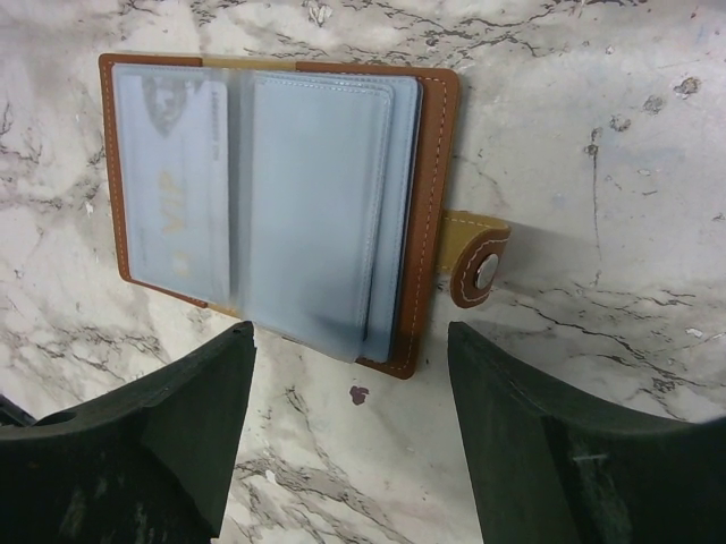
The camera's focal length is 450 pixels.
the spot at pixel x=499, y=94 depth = 13cm
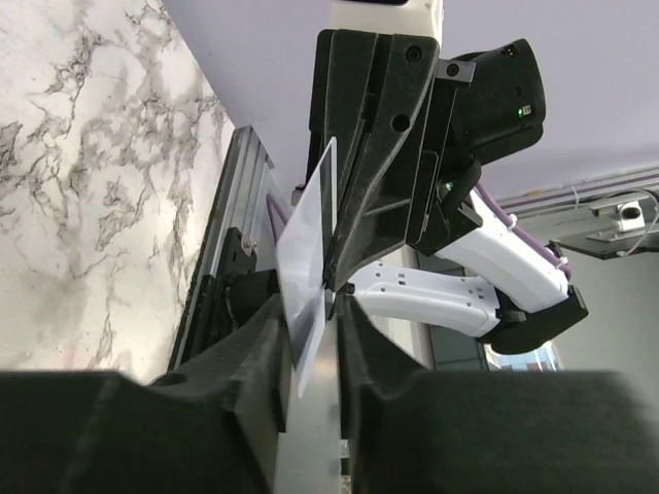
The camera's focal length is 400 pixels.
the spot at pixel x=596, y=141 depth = 66cm
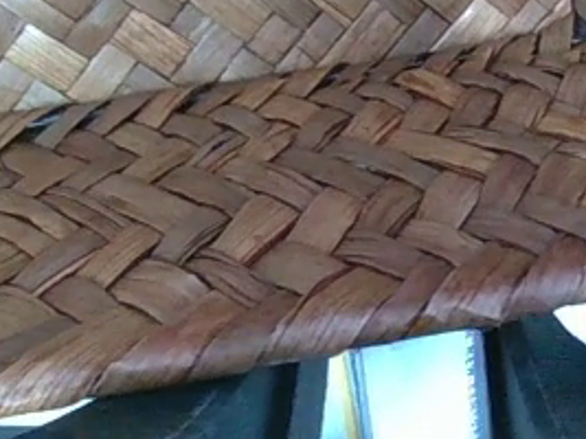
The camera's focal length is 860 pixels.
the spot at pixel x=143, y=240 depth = 11cm
